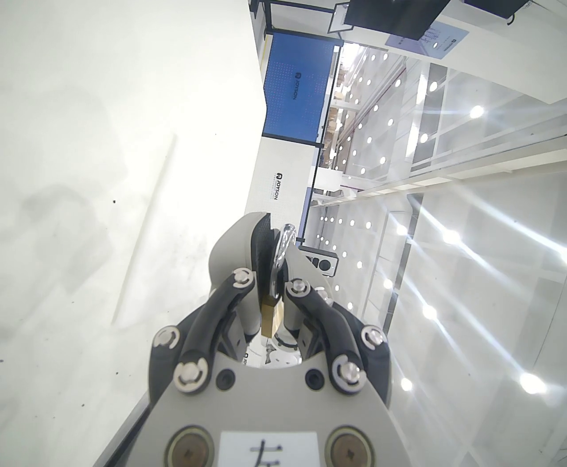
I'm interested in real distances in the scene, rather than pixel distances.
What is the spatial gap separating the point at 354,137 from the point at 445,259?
5318 mm

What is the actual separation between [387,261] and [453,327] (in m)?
2.445

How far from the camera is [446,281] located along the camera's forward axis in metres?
5.123

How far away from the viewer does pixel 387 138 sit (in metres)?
6.560

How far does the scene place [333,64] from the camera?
273.3cm

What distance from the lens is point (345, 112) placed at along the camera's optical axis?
759.6 cm

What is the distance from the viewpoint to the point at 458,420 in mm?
4418

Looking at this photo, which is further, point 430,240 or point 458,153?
point 430,240

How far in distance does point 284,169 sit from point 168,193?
2872 millimetres

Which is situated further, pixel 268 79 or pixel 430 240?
pixel 430 240

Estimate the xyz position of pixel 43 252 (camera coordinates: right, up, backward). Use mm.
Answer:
(-133, -11, -112)

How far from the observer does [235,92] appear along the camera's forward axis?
1.170 feet

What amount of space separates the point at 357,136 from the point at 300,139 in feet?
20.032

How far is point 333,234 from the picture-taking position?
8842 mm

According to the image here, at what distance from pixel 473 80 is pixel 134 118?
708.8 centimetres

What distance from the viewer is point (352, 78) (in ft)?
23.331

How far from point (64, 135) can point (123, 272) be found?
0.398 feet

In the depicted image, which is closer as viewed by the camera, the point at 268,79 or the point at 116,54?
the point at 116,54

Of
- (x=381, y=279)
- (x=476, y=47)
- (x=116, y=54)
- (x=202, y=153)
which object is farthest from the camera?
(x=381, y=279)

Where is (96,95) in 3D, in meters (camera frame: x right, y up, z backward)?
(-0.109, 0.084, -0.120)

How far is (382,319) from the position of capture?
22.171ft

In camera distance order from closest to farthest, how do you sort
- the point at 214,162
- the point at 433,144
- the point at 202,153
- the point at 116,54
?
the point at 116,54 → the point at 202,153 → the point at 214,162 → the point at 433,144

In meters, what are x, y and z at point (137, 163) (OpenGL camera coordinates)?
(-0.115, 0.058, -0.173)
